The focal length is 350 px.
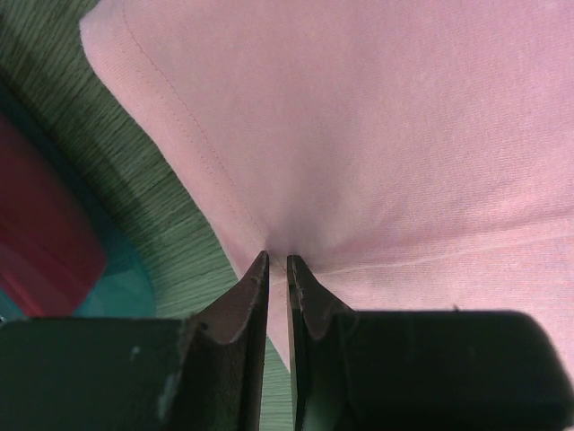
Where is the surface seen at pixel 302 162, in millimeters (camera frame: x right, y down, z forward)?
(6, -20, 131)

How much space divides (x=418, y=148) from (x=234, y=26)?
0.07 meters

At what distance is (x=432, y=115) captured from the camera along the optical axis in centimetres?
10.6

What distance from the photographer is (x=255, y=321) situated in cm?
8.2

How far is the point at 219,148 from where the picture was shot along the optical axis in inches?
5.69

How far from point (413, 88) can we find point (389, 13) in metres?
0.02

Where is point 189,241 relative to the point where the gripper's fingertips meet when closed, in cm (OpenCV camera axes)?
(-4.6, -0.6, 2.9)

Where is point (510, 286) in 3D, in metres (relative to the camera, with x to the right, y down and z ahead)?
(0.078, 0.024, 0.122)

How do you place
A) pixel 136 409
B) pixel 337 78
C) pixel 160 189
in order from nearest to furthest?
1. pixel 136 409
2. pixel 337 78
3. pixel 160 189

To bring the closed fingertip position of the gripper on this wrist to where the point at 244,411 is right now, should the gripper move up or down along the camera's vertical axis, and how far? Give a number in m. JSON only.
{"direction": "down", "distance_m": 0.018}

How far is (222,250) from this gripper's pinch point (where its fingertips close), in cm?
3.6

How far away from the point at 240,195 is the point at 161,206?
0.05 m

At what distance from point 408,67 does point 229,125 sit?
6.8 cm

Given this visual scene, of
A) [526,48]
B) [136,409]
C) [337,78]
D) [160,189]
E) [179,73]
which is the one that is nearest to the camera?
[136,409]

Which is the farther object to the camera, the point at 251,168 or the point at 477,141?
the point at 251,168

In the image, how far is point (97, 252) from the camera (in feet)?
0.56

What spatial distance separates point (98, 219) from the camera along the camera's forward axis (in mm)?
184

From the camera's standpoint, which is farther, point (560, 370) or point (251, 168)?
point (251, 168)

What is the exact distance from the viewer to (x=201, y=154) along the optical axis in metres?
0.15

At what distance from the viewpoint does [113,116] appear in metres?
0.16

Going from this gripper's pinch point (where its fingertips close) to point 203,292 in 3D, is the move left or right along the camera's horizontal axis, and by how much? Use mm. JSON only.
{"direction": "left", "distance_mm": 43}

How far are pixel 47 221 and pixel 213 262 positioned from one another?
7.5 cm

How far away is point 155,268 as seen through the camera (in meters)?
0.20

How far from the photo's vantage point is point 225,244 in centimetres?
16.7

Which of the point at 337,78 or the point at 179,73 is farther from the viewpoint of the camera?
the point at 179,73

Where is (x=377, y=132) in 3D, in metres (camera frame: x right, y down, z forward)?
(0.029, -0.028, 0.115)

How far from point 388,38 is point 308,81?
0.03 m
